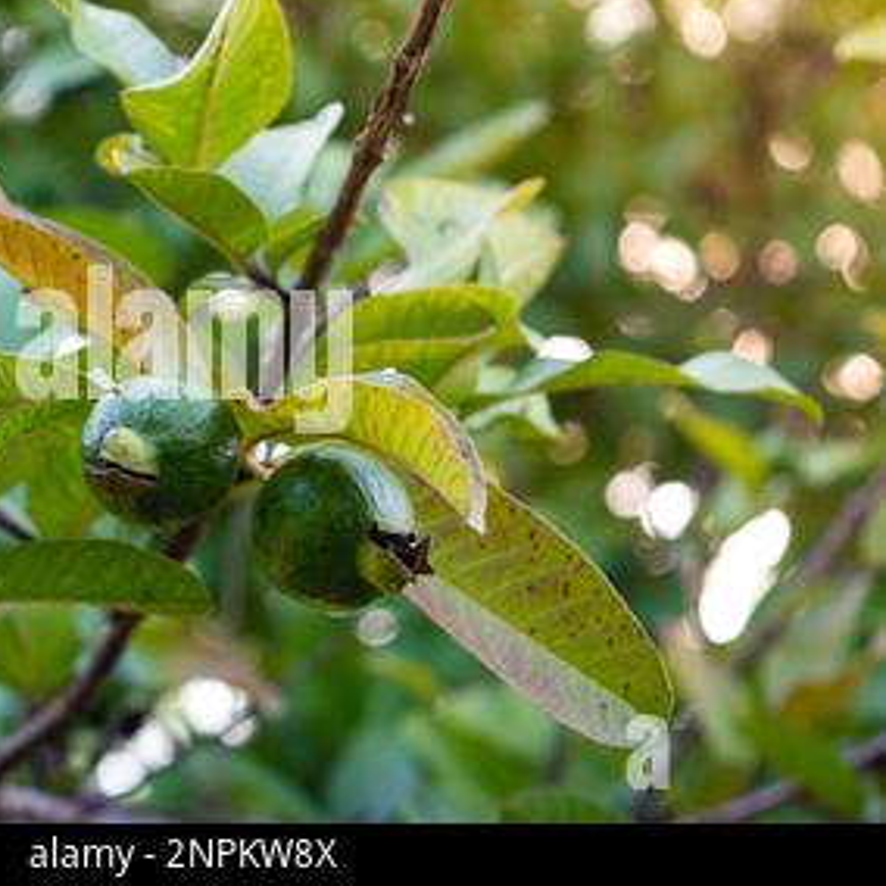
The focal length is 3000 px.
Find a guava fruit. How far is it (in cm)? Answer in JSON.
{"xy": [335, 528], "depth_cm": 74.4}
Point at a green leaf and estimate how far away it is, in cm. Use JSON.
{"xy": [63, 581], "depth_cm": 83.7}
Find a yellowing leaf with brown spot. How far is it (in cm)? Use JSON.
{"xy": [1, 226], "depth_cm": 76.9}
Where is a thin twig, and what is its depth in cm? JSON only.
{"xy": [73, 691], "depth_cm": 95.7}
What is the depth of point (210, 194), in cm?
81.6
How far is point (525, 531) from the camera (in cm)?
76.4
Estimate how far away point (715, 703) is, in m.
1.21
